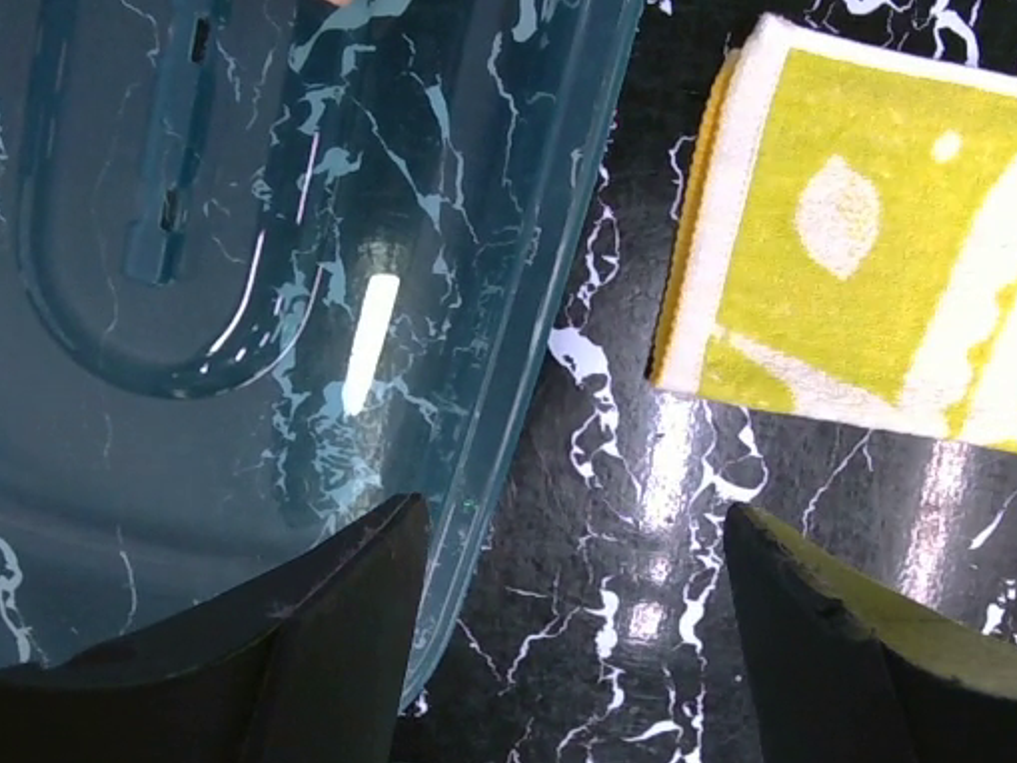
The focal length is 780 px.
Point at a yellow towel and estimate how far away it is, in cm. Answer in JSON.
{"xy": [936, 250], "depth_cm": 27.0}
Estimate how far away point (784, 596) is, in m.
0.108
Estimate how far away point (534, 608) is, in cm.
30.1
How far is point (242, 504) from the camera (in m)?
0.283
